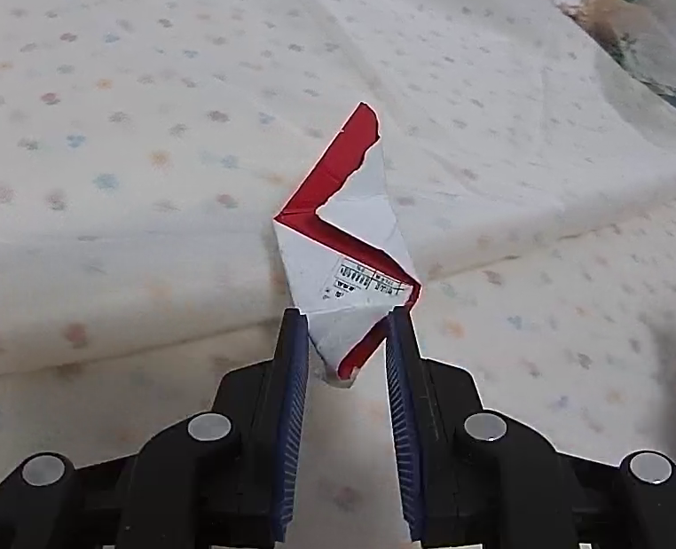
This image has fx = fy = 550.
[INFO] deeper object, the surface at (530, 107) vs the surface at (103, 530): surface at (530, 107)
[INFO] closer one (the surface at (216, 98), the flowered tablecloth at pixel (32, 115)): flowered tablecloth at pixel (32, 115)
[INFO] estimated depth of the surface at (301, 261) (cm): 15
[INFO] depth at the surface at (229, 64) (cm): 25
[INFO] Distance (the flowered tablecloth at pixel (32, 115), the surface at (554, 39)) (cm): 43
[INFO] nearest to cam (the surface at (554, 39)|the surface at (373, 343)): surface at (373, 343)
